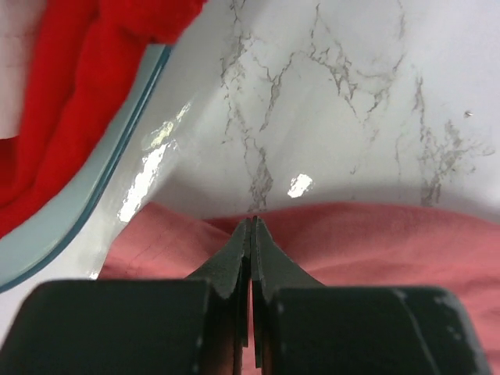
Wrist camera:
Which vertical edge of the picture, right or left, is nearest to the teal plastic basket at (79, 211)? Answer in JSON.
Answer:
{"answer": "left"}
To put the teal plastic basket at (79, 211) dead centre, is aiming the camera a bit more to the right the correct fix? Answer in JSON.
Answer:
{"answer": "no"}
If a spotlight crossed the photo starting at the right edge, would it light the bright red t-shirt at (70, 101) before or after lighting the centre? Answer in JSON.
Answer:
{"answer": "after"}
